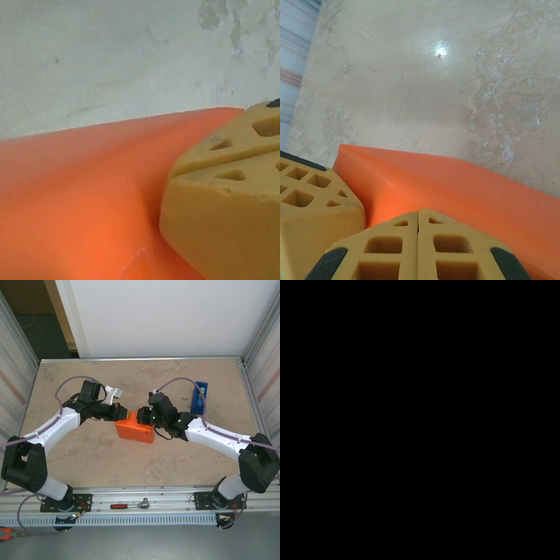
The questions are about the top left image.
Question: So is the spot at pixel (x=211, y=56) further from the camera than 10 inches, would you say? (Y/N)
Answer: Y

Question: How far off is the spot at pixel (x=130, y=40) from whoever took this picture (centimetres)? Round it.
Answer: about 38 centimetres

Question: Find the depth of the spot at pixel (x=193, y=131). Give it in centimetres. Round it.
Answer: about 14 centimetres

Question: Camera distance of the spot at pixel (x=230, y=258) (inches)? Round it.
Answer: about 4 inches

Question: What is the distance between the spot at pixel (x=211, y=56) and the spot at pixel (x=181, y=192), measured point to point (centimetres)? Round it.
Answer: about 37 centimetres

